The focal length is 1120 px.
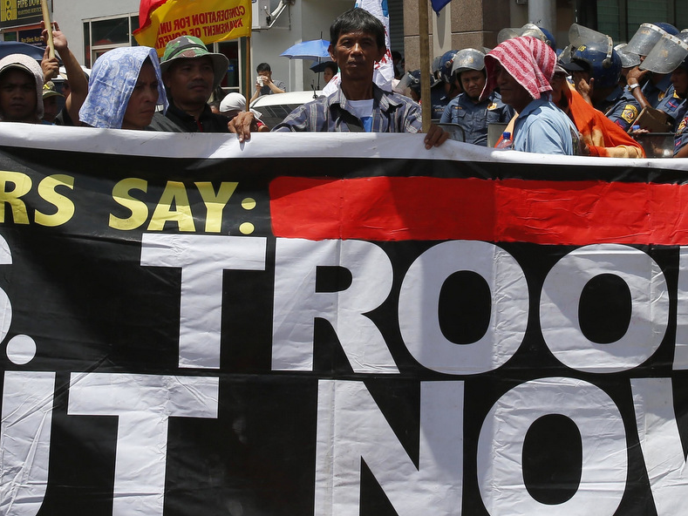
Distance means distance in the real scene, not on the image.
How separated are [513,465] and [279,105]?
34.6ft

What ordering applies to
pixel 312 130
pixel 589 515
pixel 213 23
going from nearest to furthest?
pixel 589 515
pixel 312 130
pixel 213 23

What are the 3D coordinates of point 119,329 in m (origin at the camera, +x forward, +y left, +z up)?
(3.56, 0.70, -0.22)

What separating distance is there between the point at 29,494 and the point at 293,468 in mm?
811

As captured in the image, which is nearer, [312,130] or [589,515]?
[589,515]

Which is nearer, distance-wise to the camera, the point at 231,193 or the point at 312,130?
the point at 231,193

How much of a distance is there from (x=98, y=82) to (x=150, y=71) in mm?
210

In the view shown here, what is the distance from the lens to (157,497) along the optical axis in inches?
137

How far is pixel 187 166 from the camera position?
11.9ft

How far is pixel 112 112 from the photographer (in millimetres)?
4180

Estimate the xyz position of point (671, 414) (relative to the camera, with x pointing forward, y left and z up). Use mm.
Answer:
(3411, -1019, -488)

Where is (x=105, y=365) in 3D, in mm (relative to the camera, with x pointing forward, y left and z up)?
(3554, 741, -335)

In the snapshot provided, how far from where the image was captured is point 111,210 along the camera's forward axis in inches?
143

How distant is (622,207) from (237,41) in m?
17.8

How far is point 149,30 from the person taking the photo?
700cm

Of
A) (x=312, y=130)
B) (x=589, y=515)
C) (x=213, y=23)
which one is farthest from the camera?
(x=213, y=23)

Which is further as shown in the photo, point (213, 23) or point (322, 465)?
point (213, 23)

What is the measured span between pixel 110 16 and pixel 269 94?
8.77 m

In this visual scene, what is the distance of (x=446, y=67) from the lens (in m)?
9.75

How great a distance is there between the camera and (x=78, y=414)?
11.6 ft

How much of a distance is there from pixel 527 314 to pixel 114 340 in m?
1.29

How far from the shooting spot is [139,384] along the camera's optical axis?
11.6ft

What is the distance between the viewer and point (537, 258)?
3.49 metres
